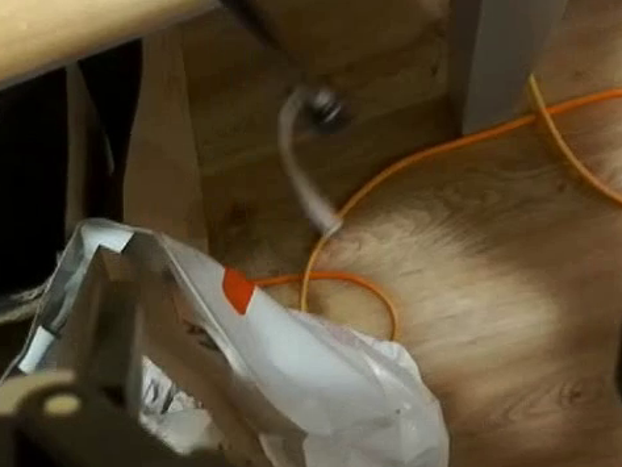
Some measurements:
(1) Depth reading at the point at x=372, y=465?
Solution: Roughly 891mm from the viewpoint.
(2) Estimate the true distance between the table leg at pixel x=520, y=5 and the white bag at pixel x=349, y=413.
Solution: It comes to 406mm.
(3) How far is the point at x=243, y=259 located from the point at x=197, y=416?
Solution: Around 491mm, point to point.
